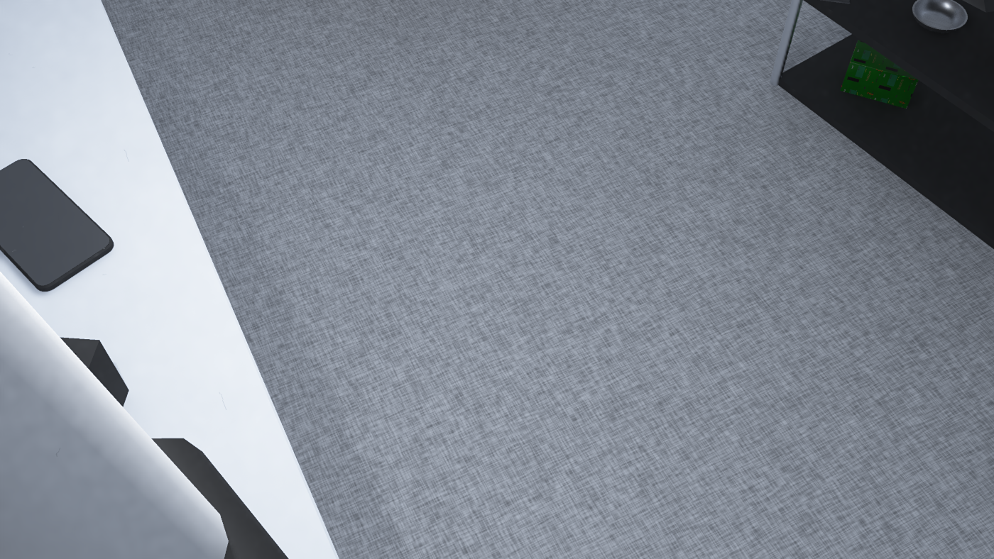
[request] Estimate the depth separation of the surface at <746, 480> relative to the phone at <45, 228>.
(1) 197cm
(2) 81cm
(3) 126cm
(4) 52cm
[reply] (4)
[request] I want to know how far the surface at <316, 179> is from the camera.
(1) 181cm
(2) 300cm
[reply] (1)
[request] Am I right that the surface at <708, 166> is closer to the camera than the surface at <77, 253>, or not?
(1) Yes
(2) No
[reply] (2)
